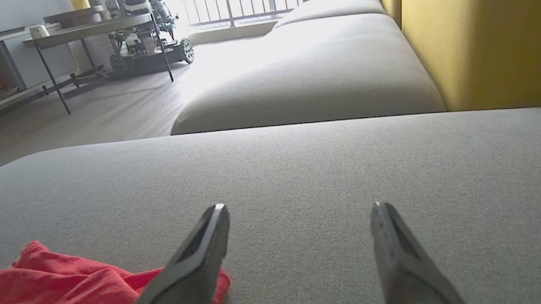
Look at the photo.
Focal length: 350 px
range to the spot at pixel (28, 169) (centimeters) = 55.7
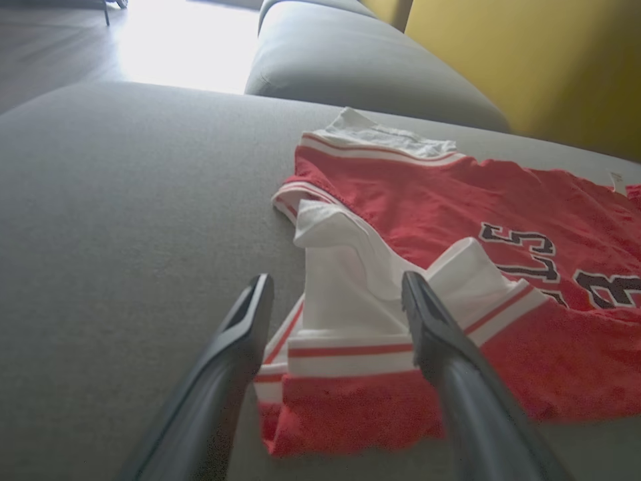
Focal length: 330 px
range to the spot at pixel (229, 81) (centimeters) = 158.2
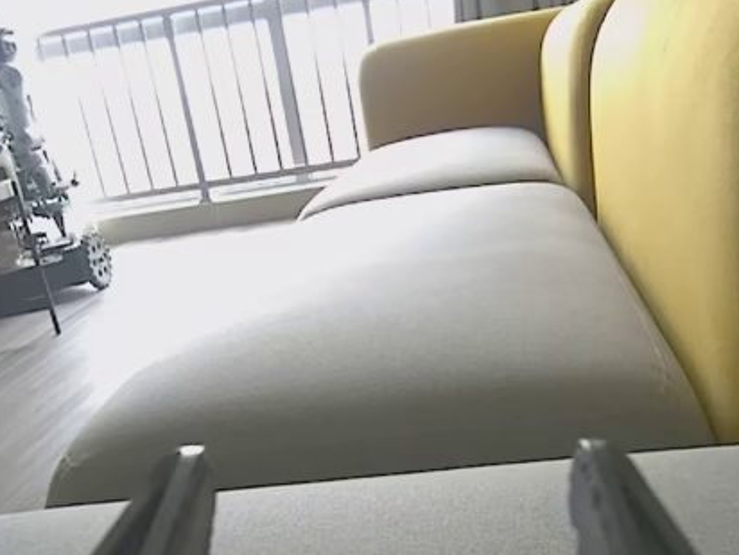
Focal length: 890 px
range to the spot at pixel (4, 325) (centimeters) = 285.3
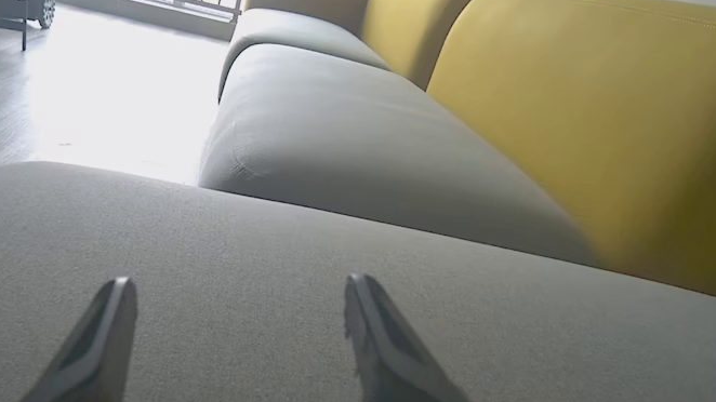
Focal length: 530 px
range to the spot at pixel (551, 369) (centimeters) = 38.2
